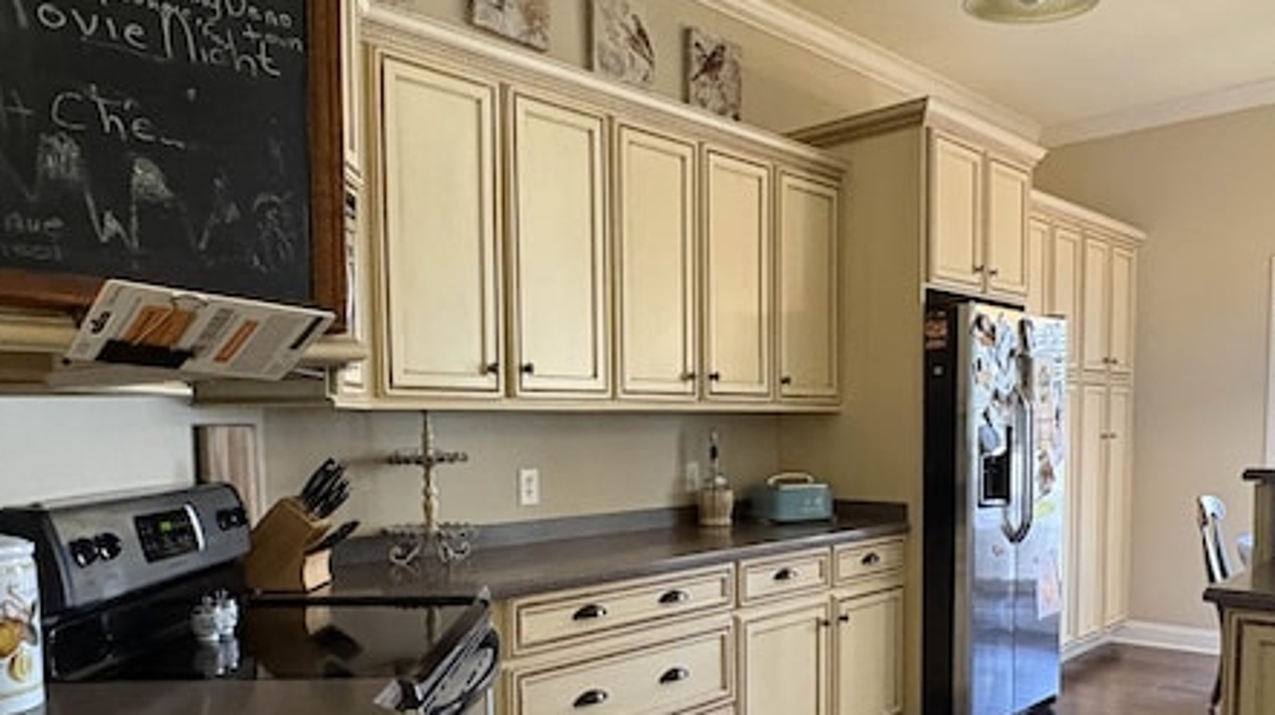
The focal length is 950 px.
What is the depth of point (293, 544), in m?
2.223
